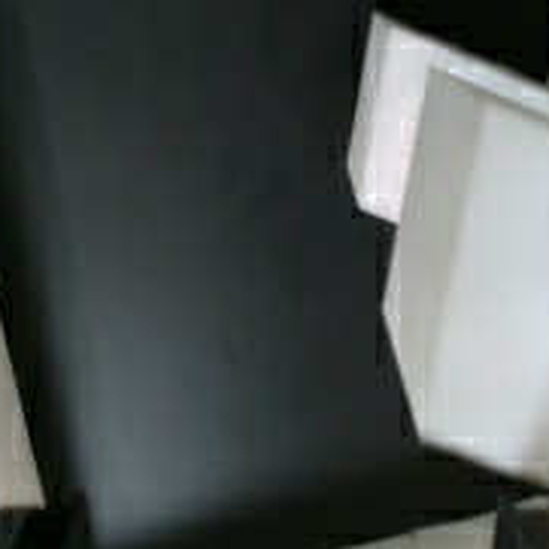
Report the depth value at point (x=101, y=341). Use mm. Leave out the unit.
193
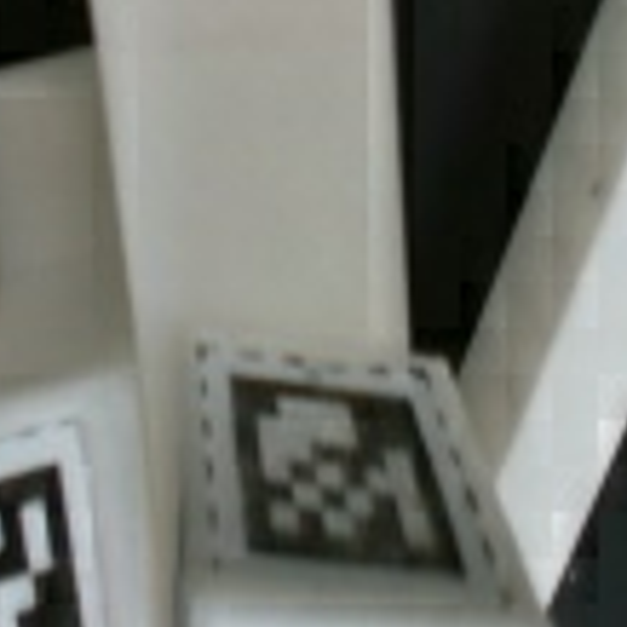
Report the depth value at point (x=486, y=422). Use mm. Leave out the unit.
200
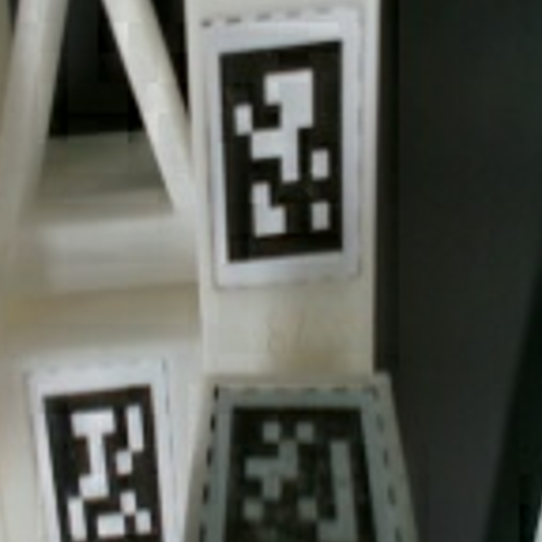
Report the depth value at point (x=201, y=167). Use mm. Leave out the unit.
101
